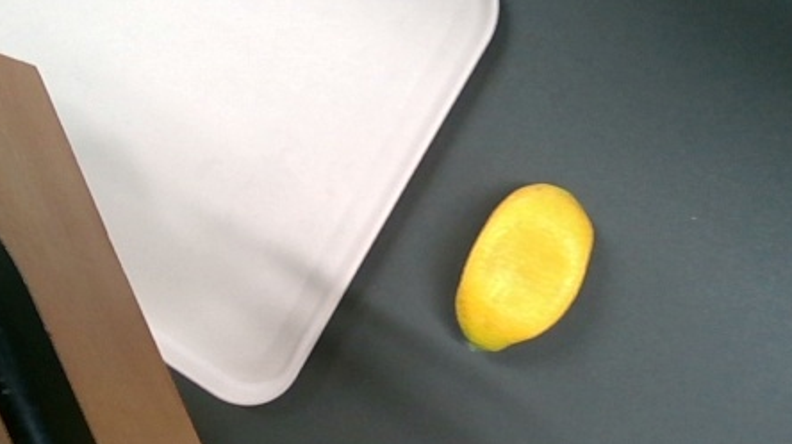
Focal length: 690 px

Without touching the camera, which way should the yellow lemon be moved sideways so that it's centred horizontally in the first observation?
left
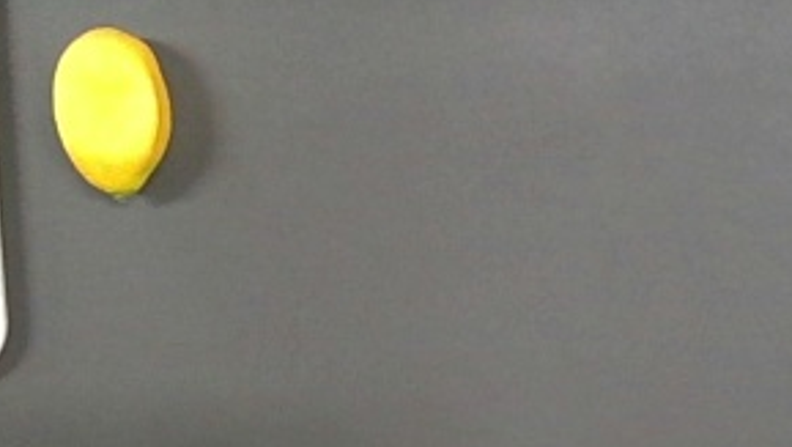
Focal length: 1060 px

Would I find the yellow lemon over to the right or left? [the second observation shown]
left
